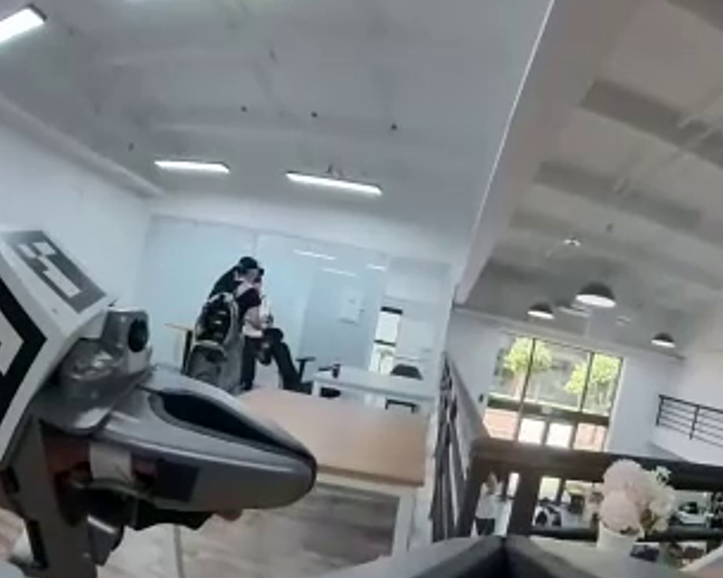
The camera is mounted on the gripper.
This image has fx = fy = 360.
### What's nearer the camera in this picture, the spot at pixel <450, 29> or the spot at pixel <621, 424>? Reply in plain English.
Looking at the spot at pixel <450, 29> and the spot at pixel <621, 424>, the camera sits closer to the spot at pixel <450, 29>.

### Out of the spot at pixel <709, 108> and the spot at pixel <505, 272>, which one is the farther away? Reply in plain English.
Comparing the spot at pixel <505, 272> and the spot at pixel <709, 108>, the more distant object is the spot at pixel <505, 272>.

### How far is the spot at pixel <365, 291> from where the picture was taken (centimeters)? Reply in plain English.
The spot at pixel <365, 291> has a depth from the camera of 565 cm.

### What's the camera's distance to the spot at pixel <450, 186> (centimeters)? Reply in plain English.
The depth of the spot at pixel <450, 186> is 553 cm.

